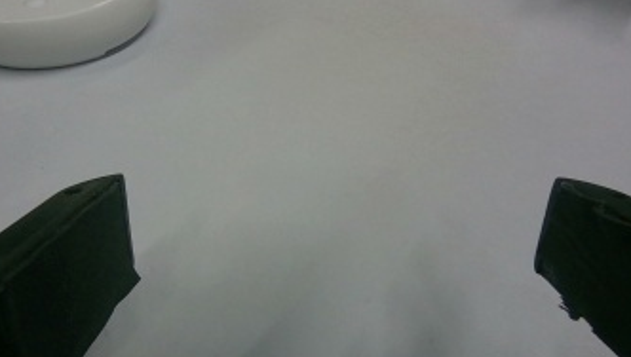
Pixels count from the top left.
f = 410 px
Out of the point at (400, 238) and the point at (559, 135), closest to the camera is the point at (400, 238).
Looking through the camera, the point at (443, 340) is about 14.0 cm away.
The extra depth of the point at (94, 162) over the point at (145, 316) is 4.1 cm.
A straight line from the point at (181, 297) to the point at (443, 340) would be 9.0 cm long.
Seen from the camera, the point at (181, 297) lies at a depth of 14.1 cm.
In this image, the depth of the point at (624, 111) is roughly 23.4 cm.
